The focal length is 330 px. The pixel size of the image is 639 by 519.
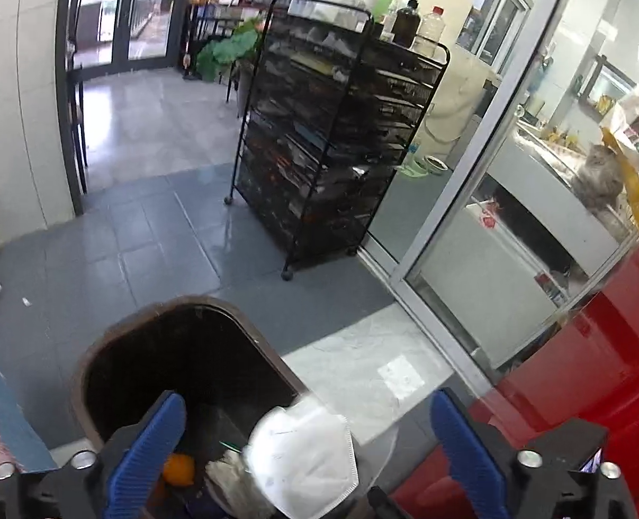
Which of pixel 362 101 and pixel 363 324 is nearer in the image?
pixel 362 101

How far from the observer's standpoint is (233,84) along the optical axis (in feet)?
9.502

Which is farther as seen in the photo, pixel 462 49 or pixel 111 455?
pixel 462 49

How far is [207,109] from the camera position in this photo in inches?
97.14

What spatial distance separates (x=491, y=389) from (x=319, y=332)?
0.627 metres

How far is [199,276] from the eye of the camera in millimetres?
1019

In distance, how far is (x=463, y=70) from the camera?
174.8 cm

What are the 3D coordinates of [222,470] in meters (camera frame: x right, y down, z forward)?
(-0.142, 0.302, 0.382)

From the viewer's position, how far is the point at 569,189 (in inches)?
26.61

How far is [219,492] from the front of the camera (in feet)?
1.199

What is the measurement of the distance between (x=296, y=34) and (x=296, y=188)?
1.613 feet

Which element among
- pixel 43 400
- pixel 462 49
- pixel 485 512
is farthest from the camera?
pixel 462 49

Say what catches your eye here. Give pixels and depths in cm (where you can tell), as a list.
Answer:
- brown trash bin (88, 371): 24.8 cm
- white face mask (308, 461)
- glass sliding door (493, 212)

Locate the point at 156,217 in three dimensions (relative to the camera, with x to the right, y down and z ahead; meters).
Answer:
(-0.639, -0.182, 1.166)

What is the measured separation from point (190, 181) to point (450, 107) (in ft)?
5.754

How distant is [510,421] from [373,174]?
3.002 ft

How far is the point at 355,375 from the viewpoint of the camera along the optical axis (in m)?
0.925

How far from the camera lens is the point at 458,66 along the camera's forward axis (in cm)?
170.1
